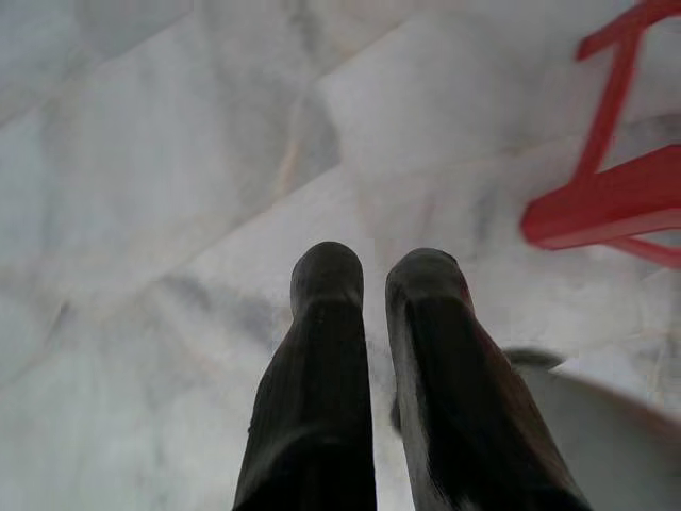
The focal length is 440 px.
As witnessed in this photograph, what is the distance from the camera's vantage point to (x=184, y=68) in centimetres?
66.8

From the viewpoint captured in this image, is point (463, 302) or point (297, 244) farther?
point (297, 244)

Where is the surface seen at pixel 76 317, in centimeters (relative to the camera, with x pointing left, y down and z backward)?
(40.6, 9.4, -64.8)

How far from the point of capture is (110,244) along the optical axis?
0.652 meters

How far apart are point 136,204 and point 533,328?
0.625 m

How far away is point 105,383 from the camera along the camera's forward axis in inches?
25.40

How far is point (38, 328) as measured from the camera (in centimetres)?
64.8

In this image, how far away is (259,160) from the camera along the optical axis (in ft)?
2.149

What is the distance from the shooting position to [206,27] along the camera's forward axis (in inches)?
26.42

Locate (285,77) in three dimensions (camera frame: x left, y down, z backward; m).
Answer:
(0.091, -0.274, -0.662)

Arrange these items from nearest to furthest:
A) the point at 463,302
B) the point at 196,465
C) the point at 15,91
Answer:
1. the point at 463,302
2. the point at 196,465
3. the point at 15,91

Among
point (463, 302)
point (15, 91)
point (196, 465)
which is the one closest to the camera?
point (463, 302)

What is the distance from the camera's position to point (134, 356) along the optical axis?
0.646 metres

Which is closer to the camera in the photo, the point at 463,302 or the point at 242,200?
the point at 463,302

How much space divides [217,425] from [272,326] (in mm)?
169

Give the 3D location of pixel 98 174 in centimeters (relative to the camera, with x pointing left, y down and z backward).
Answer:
(37.9, -12.5, -66.0)

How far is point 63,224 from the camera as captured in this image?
654 millimetres

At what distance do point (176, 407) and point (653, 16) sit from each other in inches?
32.17

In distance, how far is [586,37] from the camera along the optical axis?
0.714 meters

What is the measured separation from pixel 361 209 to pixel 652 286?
0.454 metres

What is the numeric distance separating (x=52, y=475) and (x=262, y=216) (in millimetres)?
497

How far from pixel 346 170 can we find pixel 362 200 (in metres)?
0.051

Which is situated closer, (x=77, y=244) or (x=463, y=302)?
(x=463, y=302)
